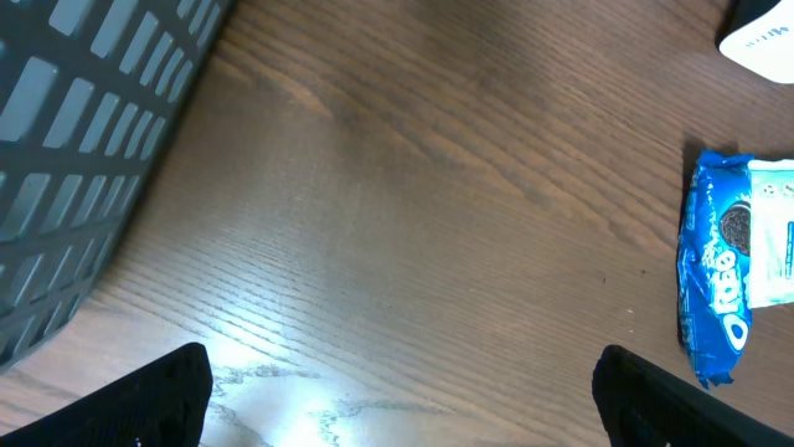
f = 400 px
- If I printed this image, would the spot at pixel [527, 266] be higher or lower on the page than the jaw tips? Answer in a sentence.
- In the image, the spot at pixel [527, 266] appears higher than the jaw tips.
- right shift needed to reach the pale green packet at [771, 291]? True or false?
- true
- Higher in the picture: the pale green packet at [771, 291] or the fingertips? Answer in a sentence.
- The pale green packet at [771, 291] is higher in the picture.
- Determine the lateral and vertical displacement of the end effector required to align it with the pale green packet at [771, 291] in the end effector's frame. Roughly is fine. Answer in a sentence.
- To line the gripper up with the pale green packet at [771, 291] in its own frame, it should move 32 centimeters to the right and 13 centimeters down.
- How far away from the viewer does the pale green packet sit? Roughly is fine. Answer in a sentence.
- From the lens, the pale green packet is about 34 centimeters away.
